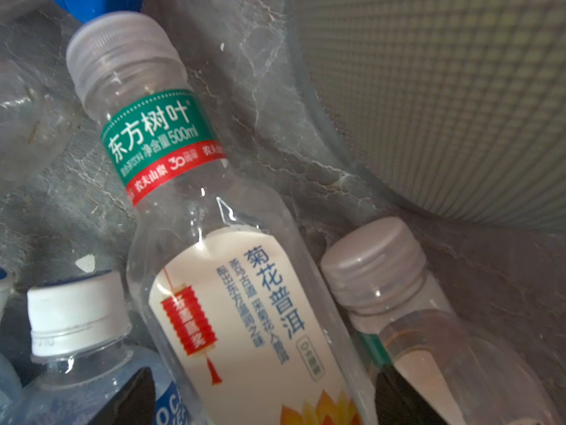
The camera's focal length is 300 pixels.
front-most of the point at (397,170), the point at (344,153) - The point at (397,170).
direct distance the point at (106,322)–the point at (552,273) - 23.5 cm.
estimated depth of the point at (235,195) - 10.2 cm.
